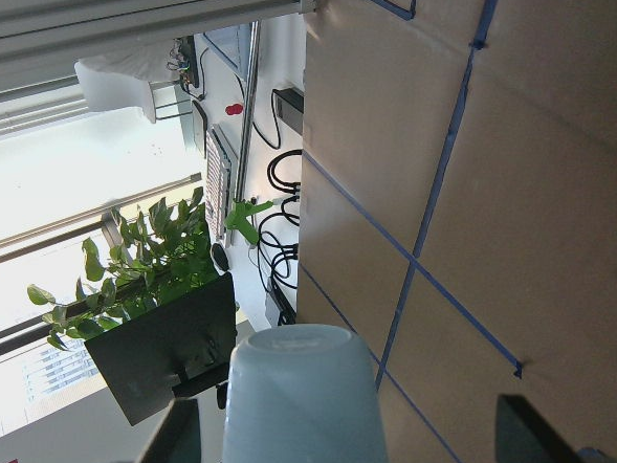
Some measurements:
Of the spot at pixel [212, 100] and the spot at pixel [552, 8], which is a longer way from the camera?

The spot at pixel [212, 100].

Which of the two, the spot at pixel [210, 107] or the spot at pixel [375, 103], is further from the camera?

The spot at pixel [210, 107].

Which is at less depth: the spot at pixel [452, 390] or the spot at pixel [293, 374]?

The spot at pixel [293, 374].

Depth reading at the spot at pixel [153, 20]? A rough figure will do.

Approximately 43 centimetres.

